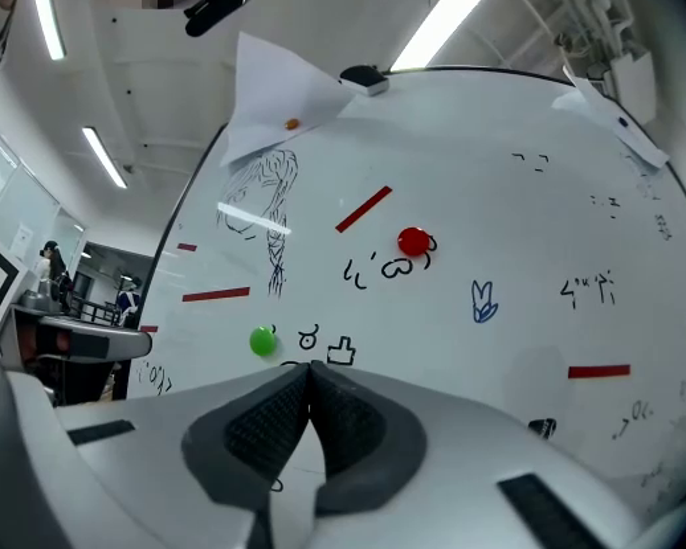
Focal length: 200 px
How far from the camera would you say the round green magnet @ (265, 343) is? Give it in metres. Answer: about 0.186 metres
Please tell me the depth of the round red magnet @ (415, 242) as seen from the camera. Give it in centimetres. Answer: about 18.8 centimetres
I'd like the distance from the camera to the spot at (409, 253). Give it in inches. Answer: about 7.4 inches
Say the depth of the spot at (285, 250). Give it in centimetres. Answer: about 22.5 centimetres
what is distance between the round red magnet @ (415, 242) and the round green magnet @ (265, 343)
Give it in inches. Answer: about 6.9 inches
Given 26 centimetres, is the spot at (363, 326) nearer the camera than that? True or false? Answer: true
